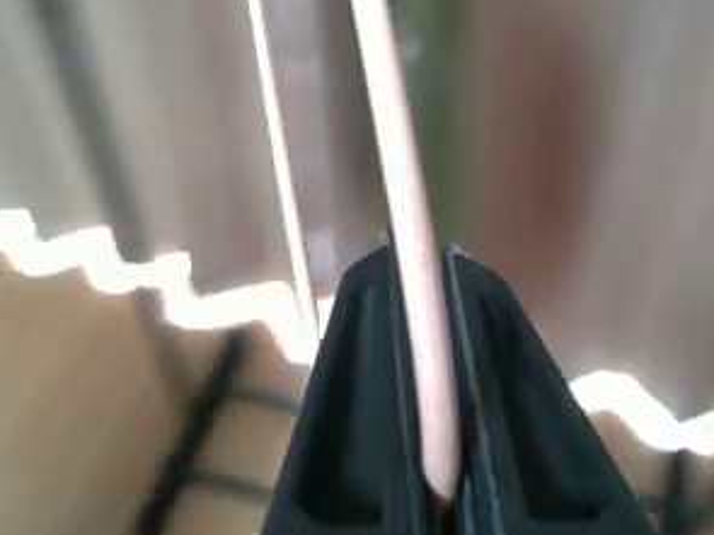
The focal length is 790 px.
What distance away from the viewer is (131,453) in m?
1.26

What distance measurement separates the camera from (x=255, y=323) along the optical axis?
4.520 ft

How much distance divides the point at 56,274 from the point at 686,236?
110.9 centimetres

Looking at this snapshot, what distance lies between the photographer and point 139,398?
1.32 metres

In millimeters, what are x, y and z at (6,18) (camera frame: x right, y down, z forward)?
(-449, -319, 1031)

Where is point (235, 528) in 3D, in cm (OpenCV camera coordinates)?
(-17.7, 38.8, 114.8)

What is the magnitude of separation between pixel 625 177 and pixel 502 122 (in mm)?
155

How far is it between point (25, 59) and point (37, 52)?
0.02m

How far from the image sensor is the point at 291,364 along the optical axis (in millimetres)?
1321

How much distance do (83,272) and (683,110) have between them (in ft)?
3.59

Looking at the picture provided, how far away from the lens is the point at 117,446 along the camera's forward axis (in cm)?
127.0

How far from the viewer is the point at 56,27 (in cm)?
102.8

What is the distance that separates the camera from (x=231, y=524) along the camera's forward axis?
1151 millimetres

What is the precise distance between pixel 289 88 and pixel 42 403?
2.401 feet

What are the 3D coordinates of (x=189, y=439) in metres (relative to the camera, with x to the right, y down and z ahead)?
(-0.261, 0.272, 1.232)

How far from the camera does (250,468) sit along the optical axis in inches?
47.52

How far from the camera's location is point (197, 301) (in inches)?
55.65
